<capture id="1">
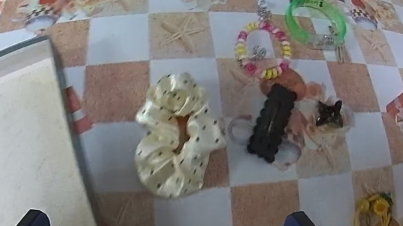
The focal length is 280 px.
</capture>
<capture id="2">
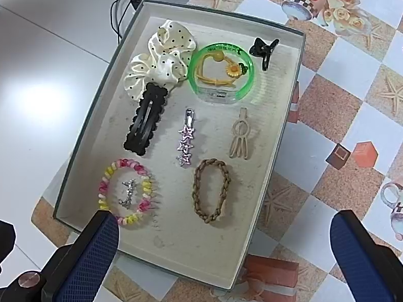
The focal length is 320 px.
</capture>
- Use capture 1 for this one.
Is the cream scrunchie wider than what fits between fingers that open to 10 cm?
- no
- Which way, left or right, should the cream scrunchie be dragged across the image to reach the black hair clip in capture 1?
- right
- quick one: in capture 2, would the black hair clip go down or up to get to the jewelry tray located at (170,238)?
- down
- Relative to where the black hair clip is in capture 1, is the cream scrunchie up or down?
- down
